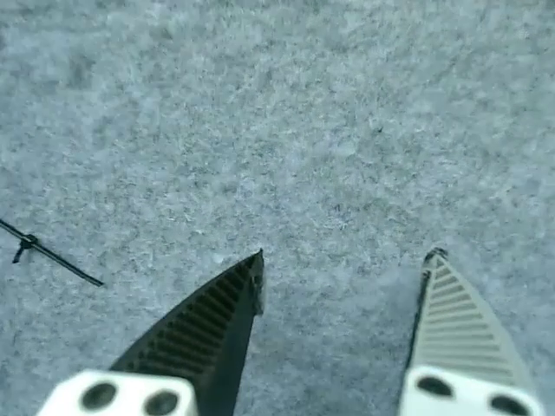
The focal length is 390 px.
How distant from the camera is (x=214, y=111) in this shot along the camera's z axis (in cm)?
13.9

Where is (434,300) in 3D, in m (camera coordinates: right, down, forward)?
(0.041, 0.024, 0.103)

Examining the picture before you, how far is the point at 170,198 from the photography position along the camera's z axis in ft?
0.489

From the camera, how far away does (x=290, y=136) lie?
138 millimetres

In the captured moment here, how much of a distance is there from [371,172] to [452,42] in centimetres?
4.8

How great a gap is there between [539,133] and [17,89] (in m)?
0.184

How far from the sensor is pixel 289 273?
0.500 feet

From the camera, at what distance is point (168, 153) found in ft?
0.475

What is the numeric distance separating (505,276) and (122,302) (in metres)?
0.150

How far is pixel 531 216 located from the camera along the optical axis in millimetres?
137

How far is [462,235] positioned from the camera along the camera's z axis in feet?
0.463

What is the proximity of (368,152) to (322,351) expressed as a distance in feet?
0.271

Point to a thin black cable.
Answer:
(52,255)

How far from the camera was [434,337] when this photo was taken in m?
0.089

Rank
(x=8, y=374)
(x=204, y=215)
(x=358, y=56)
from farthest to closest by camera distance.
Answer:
(x=8, y=374) → (x=204, y=215) → (x=358, y=56)

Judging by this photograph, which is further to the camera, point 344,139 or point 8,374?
point 8,374

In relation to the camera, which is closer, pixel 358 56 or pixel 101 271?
pixel 358 56

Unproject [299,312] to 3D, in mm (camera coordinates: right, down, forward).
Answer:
(9, 42, 156)
